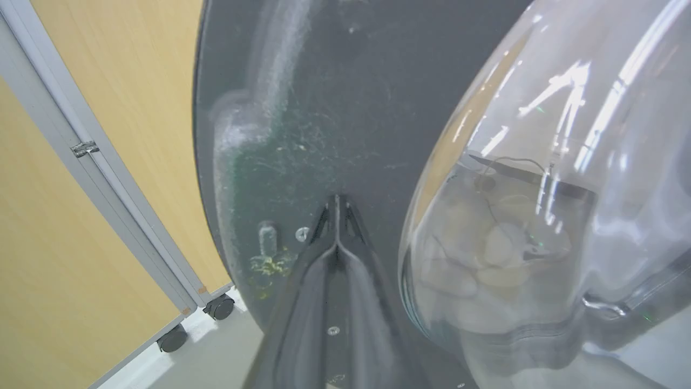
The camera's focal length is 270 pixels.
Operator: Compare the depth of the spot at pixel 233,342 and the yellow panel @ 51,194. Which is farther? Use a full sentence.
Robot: Of the spot at pixel 233,342 and the yellow panel @ 51,194, the one with the larger depth is the spot at pixel 233,342.
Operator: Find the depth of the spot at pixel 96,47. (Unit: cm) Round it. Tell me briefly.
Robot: The depth of the spot at pixel 96,47 is 36 centimeters.
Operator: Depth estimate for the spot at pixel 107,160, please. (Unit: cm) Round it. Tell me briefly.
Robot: The depth of the spot at pixel 107,160 is 42 centimeters.
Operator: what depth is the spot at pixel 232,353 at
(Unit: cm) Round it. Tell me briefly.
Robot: The depth of the spot at pixel 232,353 is 62 centimeters.
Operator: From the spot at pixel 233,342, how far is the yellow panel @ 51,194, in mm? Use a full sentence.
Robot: The actual distance between the spot at pixel 233,342 and the yellow panel @ 51,194 is close to 491 millimeters.
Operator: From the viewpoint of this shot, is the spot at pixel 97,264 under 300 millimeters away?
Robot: Nope
